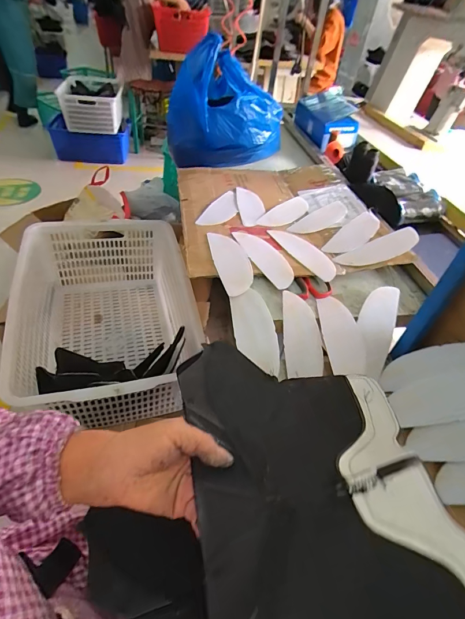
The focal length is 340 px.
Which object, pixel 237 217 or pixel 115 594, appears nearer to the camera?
pixel 115 594

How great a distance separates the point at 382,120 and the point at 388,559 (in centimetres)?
147.1

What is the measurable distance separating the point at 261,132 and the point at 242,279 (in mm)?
613

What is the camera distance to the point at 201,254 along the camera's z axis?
703 mm

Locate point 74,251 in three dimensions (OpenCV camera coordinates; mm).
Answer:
(-483, -180, 1043)

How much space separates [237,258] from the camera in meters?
0.703

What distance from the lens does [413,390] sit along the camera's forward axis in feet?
1.816

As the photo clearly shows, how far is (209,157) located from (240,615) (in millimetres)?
1065

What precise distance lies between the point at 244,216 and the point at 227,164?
0.308 metres

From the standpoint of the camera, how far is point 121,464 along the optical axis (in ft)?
0.975

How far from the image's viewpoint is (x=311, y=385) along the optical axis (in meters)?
0.391

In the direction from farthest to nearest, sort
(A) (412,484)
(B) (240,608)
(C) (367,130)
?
(C) (367,130) > (A) (412,484) > (B) (240,608)

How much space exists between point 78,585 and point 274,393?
0.987ft

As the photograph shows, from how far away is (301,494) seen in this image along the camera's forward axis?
27.1 cm

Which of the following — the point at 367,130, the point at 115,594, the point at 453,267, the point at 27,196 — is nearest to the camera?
the point at 115,594

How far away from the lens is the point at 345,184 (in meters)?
1.040

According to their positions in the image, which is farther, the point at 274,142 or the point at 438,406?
the point at 274,142

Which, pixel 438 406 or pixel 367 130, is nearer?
pixel 438 406

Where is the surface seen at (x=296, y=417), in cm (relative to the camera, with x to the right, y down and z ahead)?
(6.5, 10.9, 34.6)

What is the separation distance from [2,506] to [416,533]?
33.4cm

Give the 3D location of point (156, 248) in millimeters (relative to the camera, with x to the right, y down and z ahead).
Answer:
(-250, -205, 1127)

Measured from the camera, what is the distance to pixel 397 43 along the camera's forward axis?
5.230 feet

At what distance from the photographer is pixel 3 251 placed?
169.8 cm
